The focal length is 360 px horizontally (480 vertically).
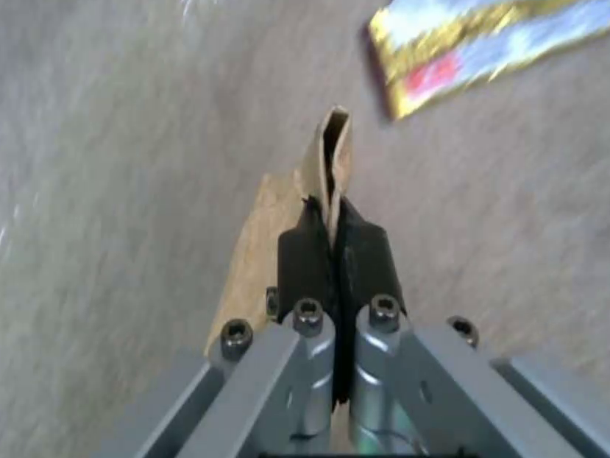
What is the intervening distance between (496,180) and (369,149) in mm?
75

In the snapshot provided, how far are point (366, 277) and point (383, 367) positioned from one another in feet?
0.070

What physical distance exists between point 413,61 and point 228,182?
0.402 ft

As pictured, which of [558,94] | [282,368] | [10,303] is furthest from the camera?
[558,94]

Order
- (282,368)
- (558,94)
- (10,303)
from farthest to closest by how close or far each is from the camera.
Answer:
(558,94), (10,303), (282,368)

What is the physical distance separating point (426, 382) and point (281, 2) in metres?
0.194

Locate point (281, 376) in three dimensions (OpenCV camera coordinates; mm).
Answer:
(-5, 23, 75)

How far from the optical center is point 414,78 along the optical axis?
0.214 m

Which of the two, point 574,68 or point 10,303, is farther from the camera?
point 574,68

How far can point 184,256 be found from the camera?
19.5 centimetres

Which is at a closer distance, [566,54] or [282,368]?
[282,368]

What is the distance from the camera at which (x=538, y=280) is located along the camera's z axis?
0.672 feet

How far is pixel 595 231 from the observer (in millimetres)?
211

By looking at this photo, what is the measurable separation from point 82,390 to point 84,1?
0.562ft

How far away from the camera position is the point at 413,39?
0.712ft

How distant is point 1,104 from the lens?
199 mm

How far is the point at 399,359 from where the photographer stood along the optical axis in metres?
0.089

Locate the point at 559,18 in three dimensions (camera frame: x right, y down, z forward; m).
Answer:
(0.156, -0.097, 0.223)

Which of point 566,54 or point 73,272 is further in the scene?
point 566,54

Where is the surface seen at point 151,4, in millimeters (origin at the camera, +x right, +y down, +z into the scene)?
(-94, -103, 213)

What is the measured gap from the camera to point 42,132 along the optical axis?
19.9cm

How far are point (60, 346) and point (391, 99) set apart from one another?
21.1cm

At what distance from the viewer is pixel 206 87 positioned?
0.208 m
